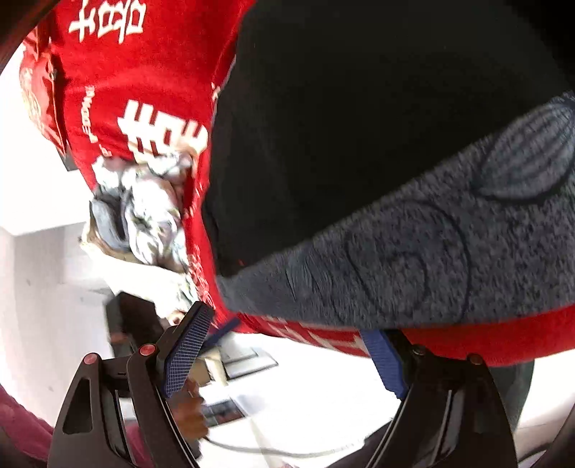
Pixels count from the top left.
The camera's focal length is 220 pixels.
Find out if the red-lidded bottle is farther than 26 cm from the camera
I'd need a view that shows the red-lidded bottle, and this one doesn't.
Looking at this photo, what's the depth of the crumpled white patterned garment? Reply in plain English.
Close to 58.1 cm.
